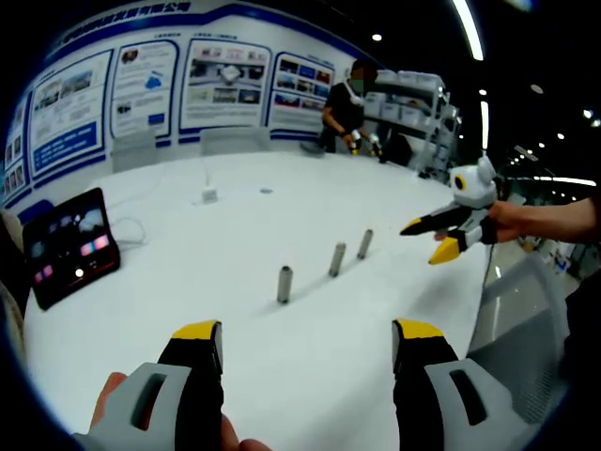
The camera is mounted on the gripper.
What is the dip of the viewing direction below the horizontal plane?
About 30 degrees.
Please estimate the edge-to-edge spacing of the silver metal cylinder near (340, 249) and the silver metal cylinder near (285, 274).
About 85 mm.
